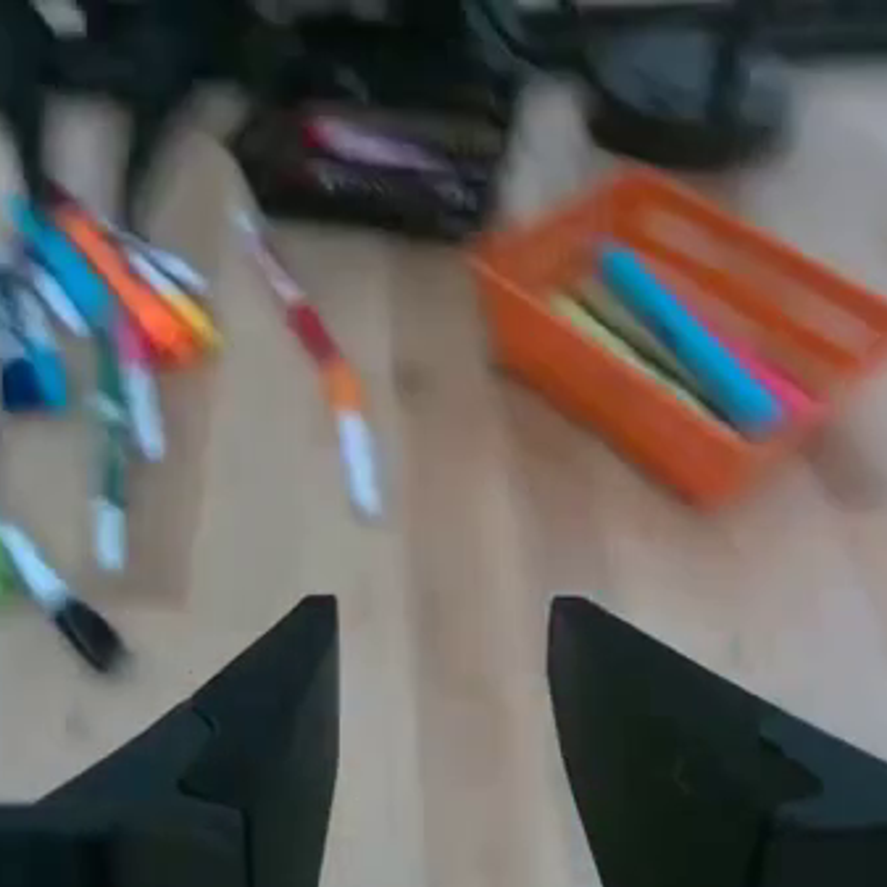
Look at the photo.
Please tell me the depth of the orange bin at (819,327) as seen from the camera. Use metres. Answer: Around 0.368 metres.
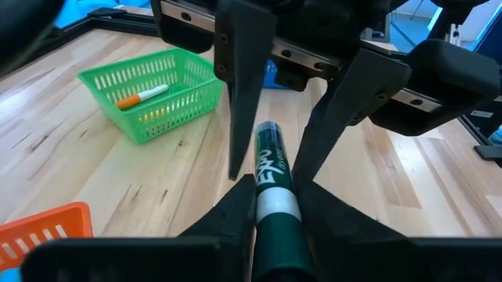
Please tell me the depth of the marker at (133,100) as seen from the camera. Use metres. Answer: Around 0.348 metres.
